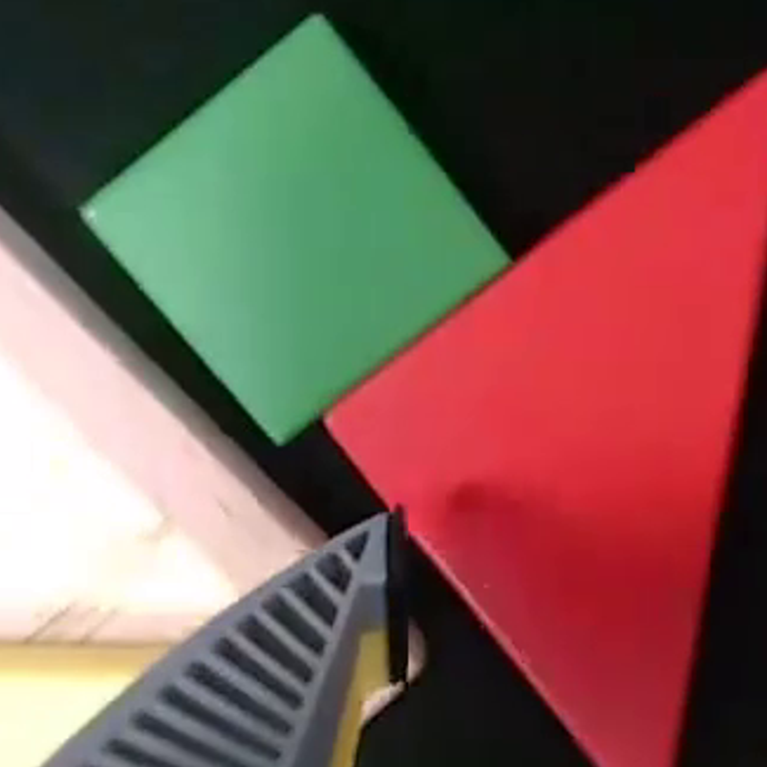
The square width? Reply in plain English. Close to 4 centimetres.
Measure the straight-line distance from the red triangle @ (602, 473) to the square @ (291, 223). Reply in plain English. That's roughly 5 centimetres.
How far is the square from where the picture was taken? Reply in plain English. Maybe 12 centimetres.
